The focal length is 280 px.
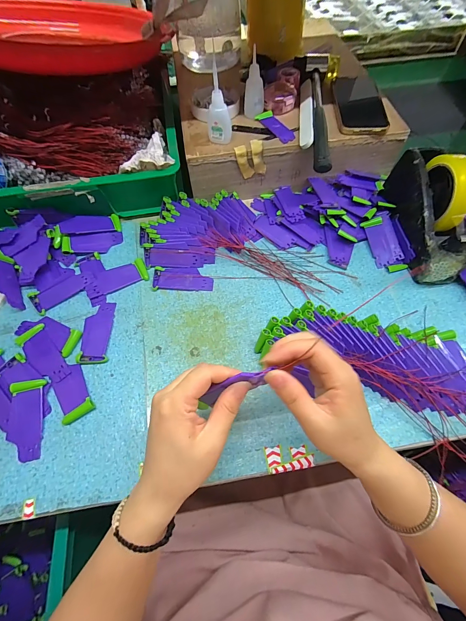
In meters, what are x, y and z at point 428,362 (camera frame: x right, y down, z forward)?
(0.234, 0.061, 0.336)

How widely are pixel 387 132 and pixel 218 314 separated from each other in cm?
38.3

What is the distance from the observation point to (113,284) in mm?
422

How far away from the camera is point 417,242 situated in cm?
40.2

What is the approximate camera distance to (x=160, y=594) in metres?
0.381

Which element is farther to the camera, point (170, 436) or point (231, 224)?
point (231, 224)

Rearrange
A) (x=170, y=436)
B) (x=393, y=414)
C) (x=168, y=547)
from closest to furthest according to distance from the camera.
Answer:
1. (x=170, y=436)
2. (x=393, y=414)
3. (x=168, y=547)

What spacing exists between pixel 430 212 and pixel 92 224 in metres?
0.508

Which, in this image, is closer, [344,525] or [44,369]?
[44,369]

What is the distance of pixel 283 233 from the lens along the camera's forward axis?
17.65 inches

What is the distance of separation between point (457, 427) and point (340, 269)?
0.795 feet

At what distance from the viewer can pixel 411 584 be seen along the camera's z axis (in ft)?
1.152

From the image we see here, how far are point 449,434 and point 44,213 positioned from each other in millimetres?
647

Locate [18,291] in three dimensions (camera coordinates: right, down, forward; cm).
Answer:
(-31.2, -2.7, 41.1)

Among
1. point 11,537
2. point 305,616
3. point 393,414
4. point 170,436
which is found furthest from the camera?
point 11,537

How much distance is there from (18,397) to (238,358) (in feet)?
0.888

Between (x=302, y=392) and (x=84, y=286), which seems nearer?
(x=302, y=392)

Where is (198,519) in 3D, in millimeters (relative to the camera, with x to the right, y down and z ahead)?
(-53, 322, 434)

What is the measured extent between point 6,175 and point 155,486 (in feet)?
1.646

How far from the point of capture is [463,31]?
701 millimetres

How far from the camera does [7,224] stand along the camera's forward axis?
1.527 ft

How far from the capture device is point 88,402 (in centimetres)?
34.3

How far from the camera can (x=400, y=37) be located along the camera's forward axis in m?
0.692
